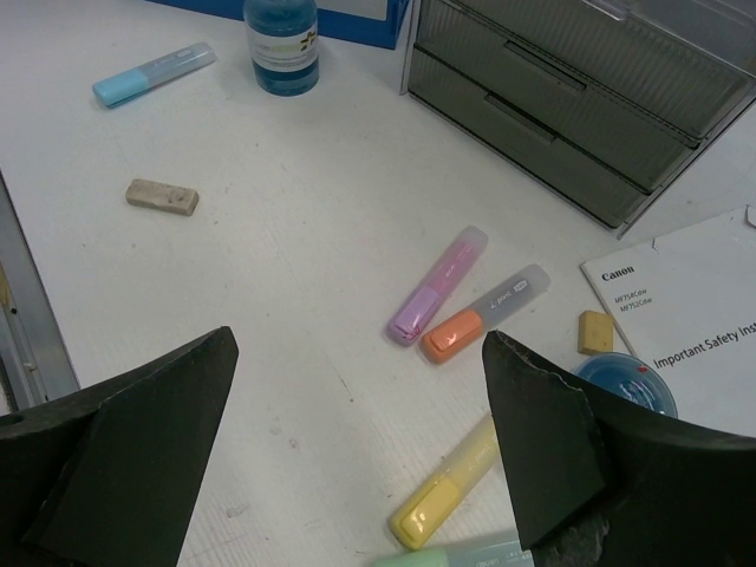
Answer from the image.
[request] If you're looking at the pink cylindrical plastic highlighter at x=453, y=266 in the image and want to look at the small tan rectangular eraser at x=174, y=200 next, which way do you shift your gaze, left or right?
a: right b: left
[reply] b
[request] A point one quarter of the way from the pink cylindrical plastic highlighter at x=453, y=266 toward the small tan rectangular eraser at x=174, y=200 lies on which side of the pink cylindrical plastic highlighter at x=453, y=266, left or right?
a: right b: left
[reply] b
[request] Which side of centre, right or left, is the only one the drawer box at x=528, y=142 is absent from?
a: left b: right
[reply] a
